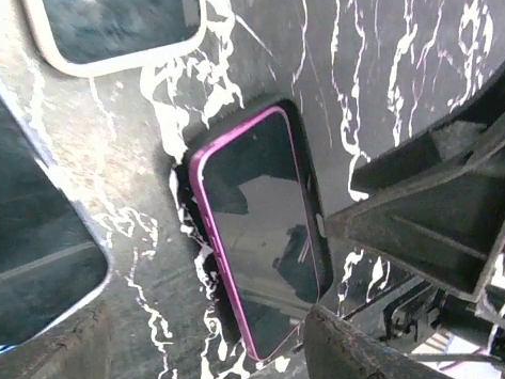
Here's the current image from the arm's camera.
Tell me the along-axis distance from the gripper's tips to the phone at pixel x=100, y=34. Tell me briefly. Answer: 4.1 inches in the pointing direction.
Relative to where the hand is now, is the phone at pixel x=100, y=34 left or right? Tell me briefly. Answer: Left.
